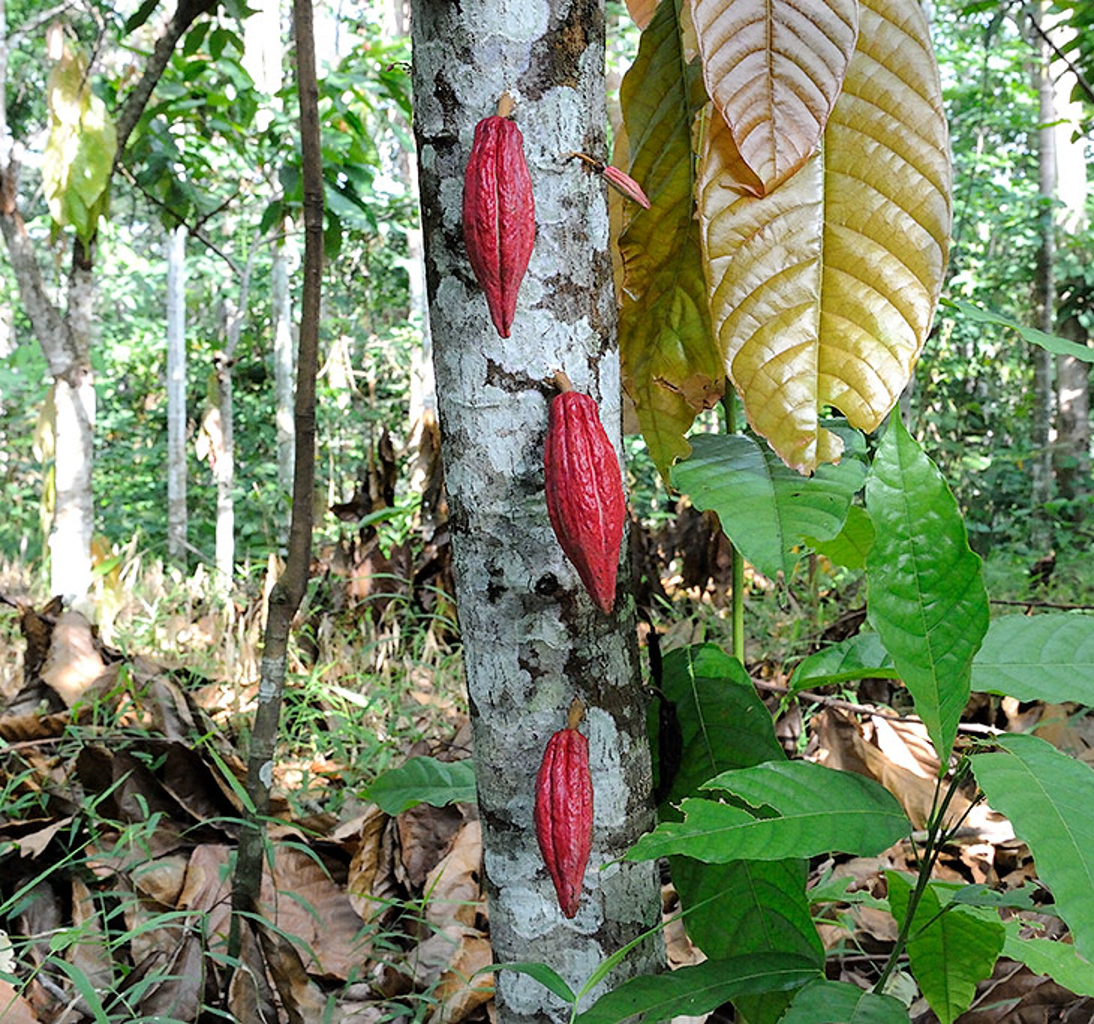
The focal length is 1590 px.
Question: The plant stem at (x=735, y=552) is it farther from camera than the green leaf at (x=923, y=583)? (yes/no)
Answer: Yes

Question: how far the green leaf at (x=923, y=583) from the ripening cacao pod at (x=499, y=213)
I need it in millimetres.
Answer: 407 mm

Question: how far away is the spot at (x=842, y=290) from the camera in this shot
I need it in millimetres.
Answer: 1192 mm

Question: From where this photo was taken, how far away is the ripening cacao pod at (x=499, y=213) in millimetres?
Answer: 1138 mm

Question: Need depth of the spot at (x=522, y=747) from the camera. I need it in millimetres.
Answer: 1235 mm

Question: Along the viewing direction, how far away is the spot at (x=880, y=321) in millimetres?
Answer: 1185 mm

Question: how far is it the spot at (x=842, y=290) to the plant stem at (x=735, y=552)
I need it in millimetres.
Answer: 261 mm

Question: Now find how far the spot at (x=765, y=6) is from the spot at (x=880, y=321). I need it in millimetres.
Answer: 244 mm

